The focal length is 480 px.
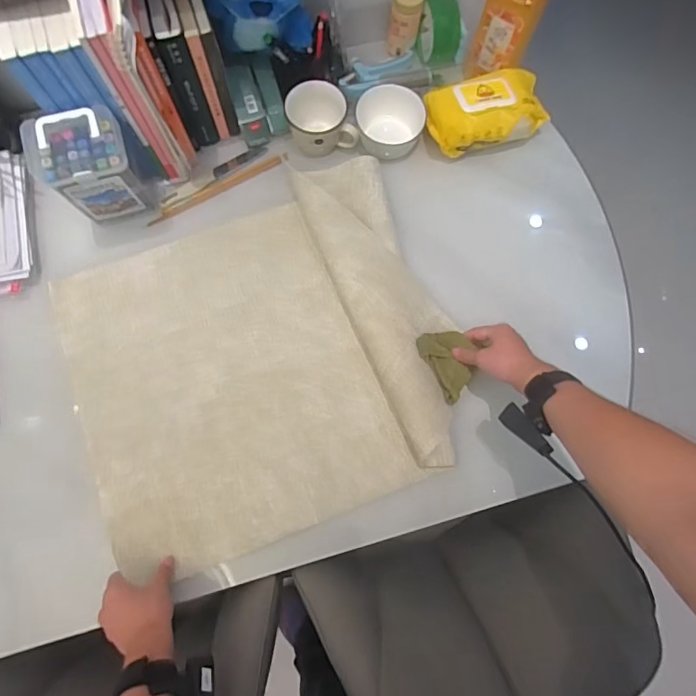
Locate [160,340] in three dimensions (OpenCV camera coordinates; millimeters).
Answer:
(-292, -12, 743)

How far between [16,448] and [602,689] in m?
0.81

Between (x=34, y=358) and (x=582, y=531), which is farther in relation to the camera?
(x=34, y=358)

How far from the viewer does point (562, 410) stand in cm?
52.9

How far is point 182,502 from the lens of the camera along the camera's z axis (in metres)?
0.69

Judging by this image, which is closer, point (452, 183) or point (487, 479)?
point (487, 479)

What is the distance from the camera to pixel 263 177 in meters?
0.81

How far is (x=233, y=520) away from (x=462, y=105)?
73.5 cm

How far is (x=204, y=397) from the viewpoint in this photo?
0.73m

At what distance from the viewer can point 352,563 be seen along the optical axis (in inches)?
28.99

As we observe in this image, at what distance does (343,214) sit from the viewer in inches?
28.71

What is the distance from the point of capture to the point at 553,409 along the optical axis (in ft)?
1.78

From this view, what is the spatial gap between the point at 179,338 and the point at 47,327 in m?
0.20

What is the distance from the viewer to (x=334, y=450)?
71.2 cm

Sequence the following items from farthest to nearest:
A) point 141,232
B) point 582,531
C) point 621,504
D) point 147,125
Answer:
1. point 141,232
2. point 147,125
3. point 582,531
4. point 621,504

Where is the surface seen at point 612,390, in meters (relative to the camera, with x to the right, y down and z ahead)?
(0.414, 0.067, 0.746)

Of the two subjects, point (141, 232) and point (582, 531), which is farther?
point (141, 232)

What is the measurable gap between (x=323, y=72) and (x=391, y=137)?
15.9 cm

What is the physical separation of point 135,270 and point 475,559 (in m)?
0.73

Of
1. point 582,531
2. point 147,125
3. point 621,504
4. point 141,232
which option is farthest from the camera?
point 141,232

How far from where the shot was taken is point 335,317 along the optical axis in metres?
0.76

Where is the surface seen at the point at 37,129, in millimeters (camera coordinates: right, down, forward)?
(-410, -289, 628)

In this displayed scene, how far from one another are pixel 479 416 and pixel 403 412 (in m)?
0.13
